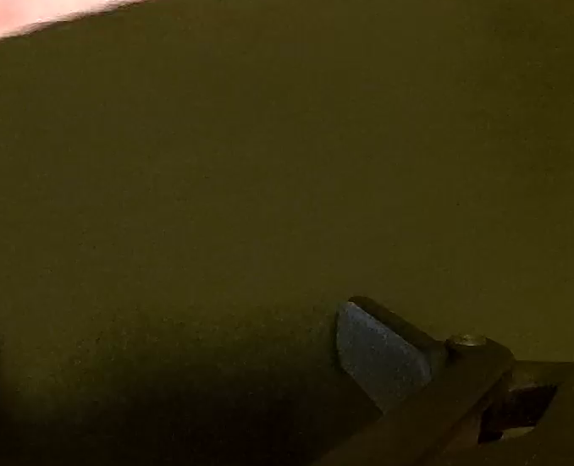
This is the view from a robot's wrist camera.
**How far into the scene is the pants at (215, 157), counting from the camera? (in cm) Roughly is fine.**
About 18 centimetres.

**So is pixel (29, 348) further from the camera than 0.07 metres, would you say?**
Yes.

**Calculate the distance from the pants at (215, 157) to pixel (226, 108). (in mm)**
About 16 millimetres.

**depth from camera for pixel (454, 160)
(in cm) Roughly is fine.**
It's 19 centimetres away.

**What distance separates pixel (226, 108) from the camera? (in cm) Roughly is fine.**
It's 19 centimetres away.

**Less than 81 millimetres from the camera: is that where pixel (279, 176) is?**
No.

